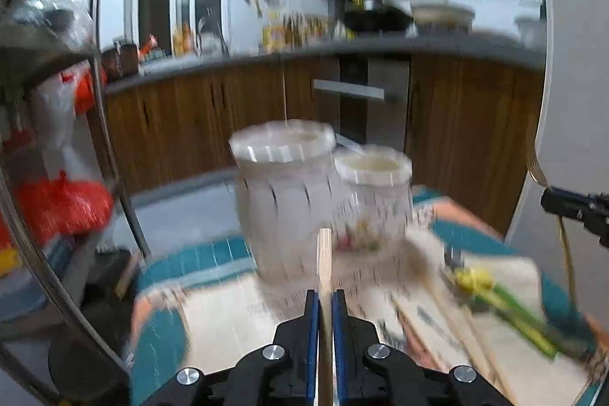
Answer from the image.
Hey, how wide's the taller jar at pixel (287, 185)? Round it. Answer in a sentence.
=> From the image, the width of the taller jar at pixel (287, 185) is estimated at 8 cm.
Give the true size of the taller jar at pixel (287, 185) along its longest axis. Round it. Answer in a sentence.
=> Physically, the taller jar at pixel (287, 185) is about 14 cm in length.
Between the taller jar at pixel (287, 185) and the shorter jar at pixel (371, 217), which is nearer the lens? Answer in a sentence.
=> In the depth comparison of the shorter jar at pixel (371, 217) and the taller jar at pixel (287, 185), the closer one is the taller jar.
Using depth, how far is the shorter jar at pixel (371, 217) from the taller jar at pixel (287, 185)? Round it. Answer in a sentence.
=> From the shorter jar at pixel (371, 217) to the taller jar at pixel (287, 185) it is 9 cm.
